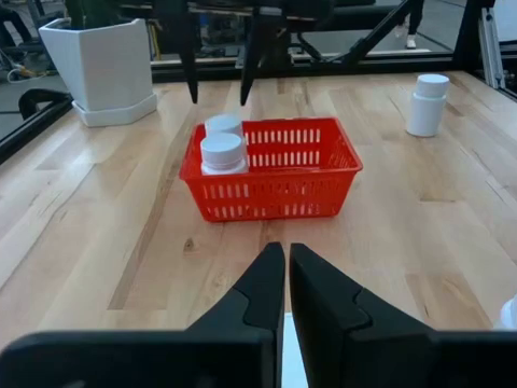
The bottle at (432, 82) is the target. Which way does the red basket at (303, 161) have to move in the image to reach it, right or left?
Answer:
right
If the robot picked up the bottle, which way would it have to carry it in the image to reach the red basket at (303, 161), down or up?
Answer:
down
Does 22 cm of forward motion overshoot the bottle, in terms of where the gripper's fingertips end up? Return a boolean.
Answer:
False
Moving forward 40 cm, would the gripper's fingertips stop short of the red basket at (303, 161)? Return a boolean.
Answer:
False
